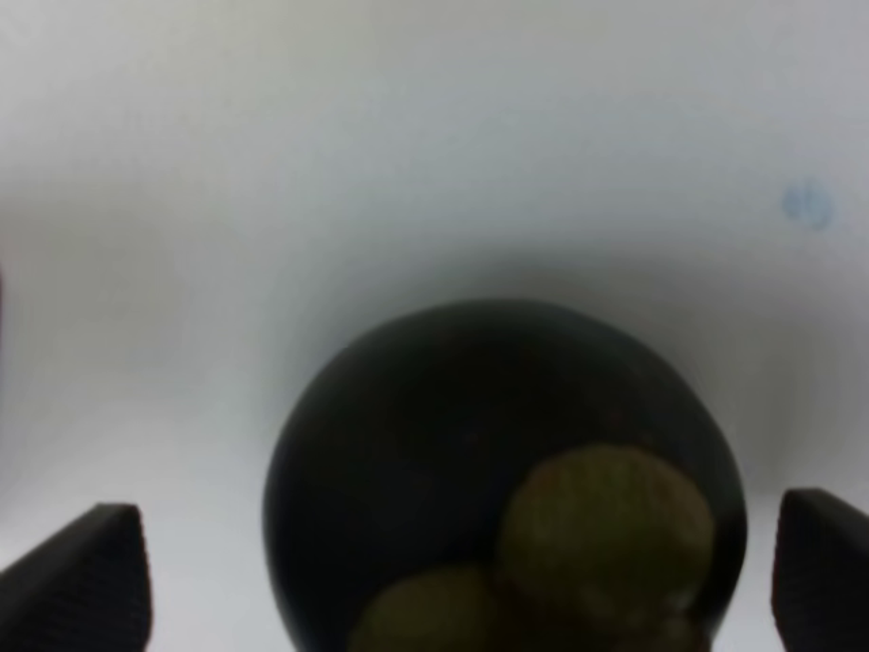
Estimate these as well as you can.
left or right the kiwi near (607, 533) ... Right.
